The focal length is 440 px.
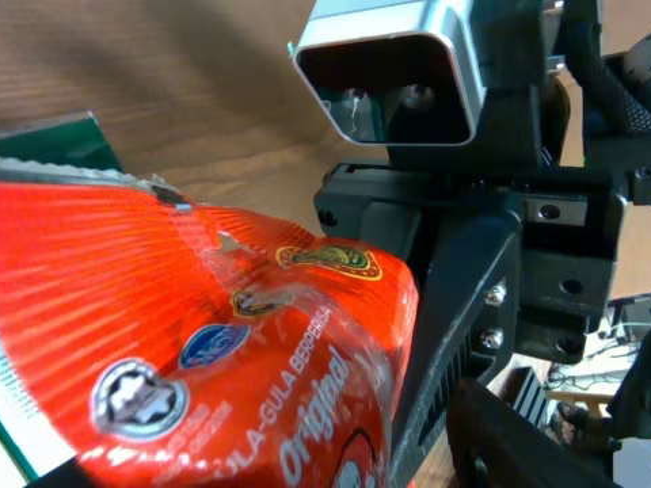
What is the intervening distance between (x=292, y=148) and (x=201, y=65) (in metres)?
0.117

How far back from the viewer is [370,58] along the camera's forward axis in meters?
0.101

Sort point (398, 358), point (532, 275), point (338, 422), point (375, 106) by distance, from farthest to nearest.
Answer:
point (532, 275)
point (375, 106)
point (398, 358)
point (338, 422)

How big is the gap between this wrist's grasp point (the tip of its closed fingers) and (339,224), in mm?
70

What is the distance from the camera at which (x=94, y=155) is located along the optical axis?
317 millimetres

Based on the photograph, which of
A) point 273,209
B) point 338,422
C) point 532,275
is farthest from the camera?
point 273,209

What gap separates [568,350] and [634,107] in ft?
0.307

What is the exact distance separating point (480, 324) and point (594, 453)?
0.355 m

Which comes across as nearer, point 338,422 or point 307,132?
point 338,422

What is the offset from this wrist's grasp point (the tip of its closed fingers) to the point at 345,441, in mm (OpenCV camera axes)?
(5, -1, -22)

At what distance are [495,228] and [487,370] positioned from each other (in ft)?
0.159

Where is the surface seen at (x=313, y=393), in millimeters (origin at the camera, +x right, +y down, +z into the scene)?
(-2, 24, 71)

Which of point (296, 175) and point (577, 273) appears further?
point (296, 175)

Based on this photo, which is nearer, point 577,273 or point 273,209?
point 577,273

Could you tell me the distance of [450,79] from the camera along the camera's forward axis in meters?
0.101

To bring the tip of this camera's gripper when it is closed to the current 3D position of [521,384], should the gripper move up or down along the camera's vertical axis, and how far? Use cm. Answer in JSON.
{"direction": "down", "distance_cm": 15.9}

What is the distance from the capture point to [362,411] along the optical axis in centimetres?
8.0

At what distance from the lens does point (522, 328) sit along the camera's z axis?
5.93 inches

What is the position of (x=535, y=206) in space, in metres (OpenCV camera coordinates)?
(0.064, -0.011, 0.134)

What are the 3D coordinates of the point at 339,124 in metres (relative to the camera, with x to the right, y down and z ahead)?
(0.004, -0.035, 0.129)

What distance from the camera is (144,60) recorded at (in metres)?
0.371

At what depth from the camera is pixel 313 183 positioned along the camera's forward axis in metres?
0.466

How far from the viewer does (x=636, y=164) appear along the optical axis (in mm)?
162

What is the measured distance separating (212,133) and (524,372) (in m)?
0.525

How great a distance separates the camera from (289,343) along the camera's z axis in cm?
7.4

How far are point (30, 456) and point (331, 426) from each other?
0.234m

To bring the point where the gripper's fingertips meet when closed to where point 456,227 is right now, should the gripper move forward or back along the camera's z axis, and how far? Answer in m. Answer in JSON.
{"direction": "forward", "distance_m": 0.032}
